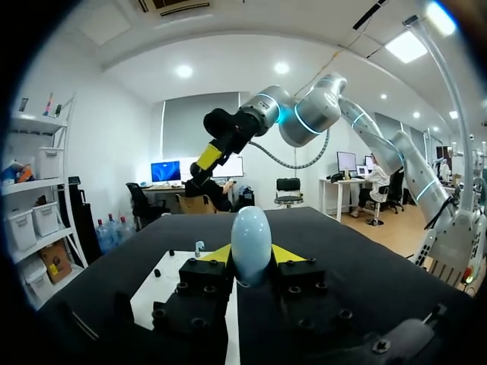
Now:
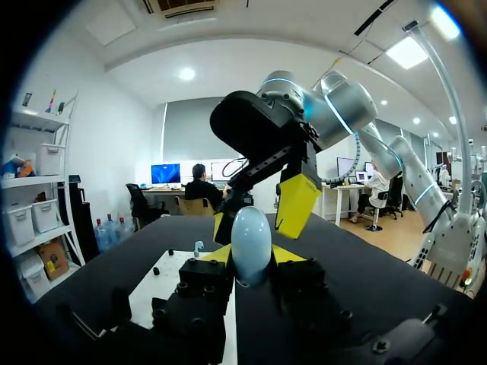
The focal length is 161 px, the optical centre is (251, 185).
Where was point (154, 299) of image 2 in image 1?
[155, 302]
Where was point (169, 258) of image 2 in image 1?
[170, 259]
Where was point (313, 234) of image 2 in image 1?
[314, 231]
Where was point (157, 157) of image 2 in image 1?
[157, 155]
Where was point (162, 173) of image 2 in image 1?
[162, 171]
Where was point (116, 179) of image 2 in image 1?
[116, 178]
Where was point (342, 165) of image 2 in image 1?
[343, 159]
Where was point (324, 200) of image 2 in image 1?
[325, 194]
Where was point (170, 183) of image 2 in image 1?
[170, 181]
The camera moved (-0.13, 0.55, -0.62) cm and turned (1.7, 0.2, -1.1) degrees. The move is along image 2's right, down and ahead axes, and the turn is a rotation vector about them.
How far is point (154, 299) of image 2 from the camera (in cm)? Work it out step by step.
In image 1: (155, 302)
Lens distortion: too large to triangulate
Depth ≈ 11.7 cm
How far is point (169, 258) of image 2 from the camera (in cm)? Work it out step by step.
In image 1: (170, 259)
Lens distortion: too large to triangulate
Depth ≈ 27.6 cm
